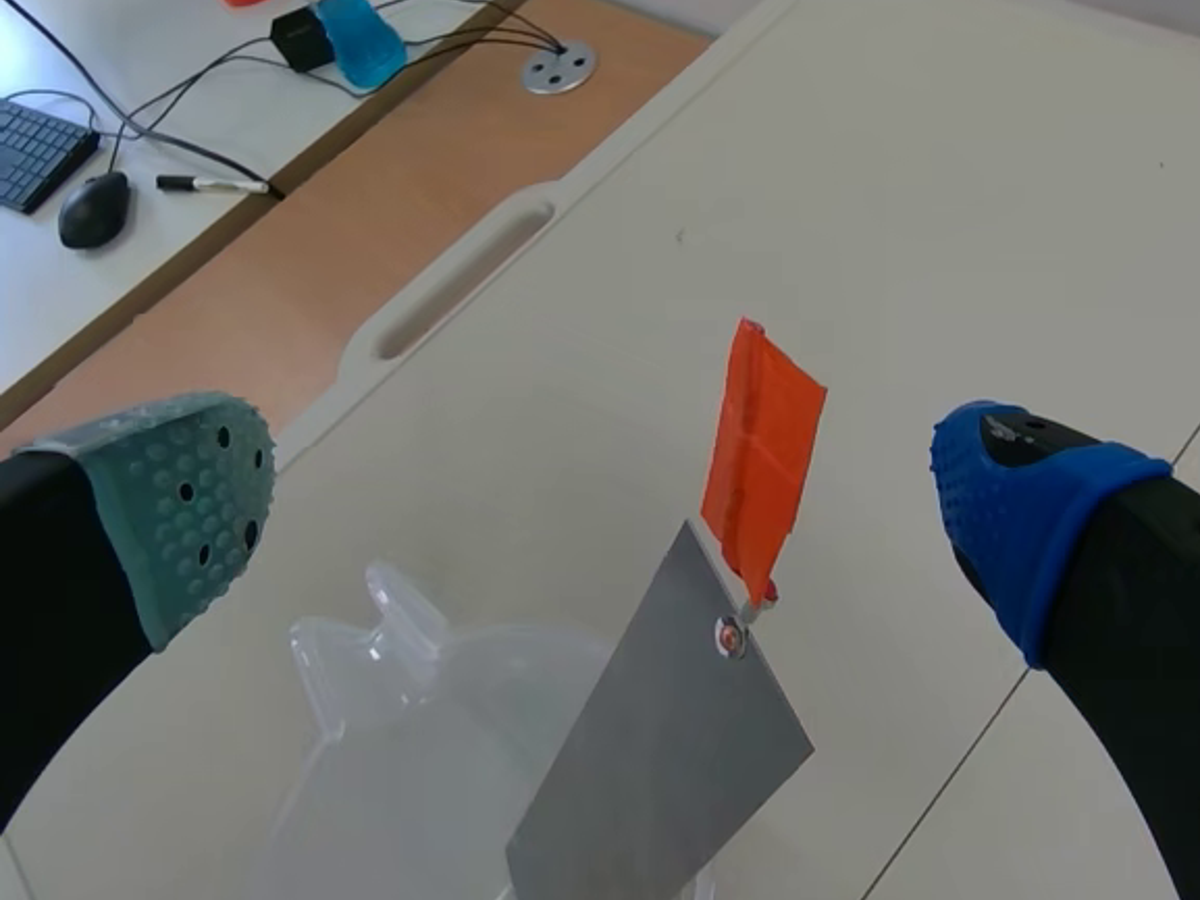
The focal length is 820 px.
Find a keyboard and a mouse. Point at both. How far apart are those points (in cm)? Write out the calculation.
Keyboard: at (44, 148), depth ≈ 87.2 cm
Mouse: at (94, 215), depth ≈ 78.2 cm
Difference in the image plane ≈ 15.3 cm
Depth difference = 87.2 − 78.2 = 9.0 cm
Total distance = √(difference in the image plane² + depth difference²) = √(15.3² + 9.0²) = 17.8 cm
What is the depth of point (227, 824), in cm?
26.2
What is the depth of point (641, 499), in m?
0.29
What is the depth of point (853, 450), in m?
0.29
